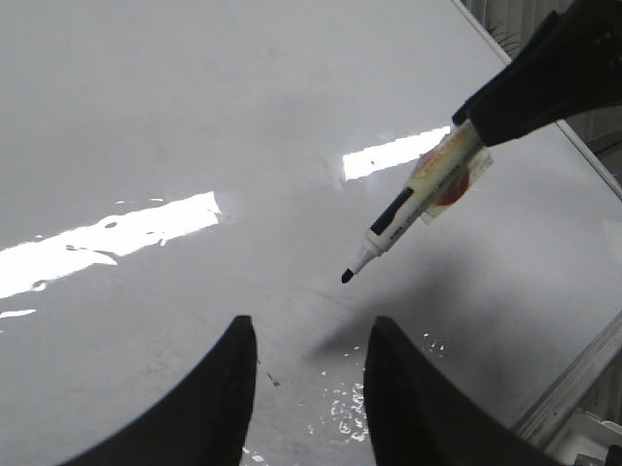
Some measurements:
[request] How far from the camera would you say the spot at x=214, y=66 is in mm?
[reply] Roughly 356 mm
[request] Give me the depth of the spot at x=234, y=80. In mm, please.
[reply] Roughly 360 mm
[request] distance from camera to the spot at x=333, y=185 in mm?
[reply] Roughly 350 mm
